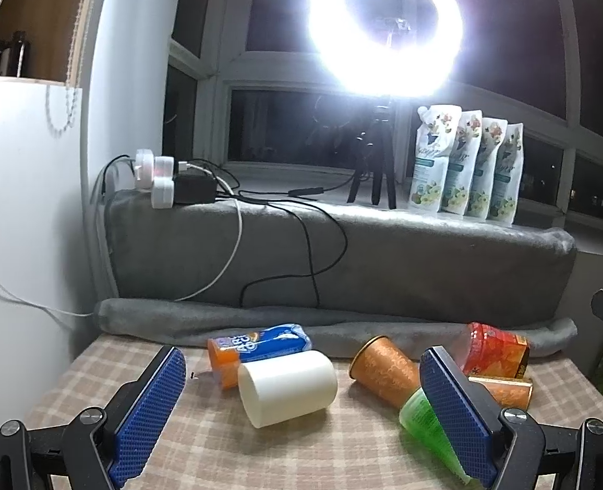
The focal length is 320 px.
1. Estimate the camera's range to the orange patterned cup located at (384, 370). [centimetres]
Close to 34.5 cm.
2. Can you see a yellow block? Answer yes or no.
No
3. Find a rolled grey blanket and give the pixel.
(333, 326)
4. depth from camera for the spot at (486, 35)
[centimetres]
Looks like 98.4 cm.
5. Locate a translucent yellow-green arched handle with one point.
I'd need a view that shows the translucent yellow-green arched handle, and this one doesn't.
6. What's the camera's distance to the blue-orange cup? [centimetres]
It's 35.7 cm away.
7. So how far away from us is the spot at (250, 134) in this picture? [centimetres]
Maybe 117.3 cm.
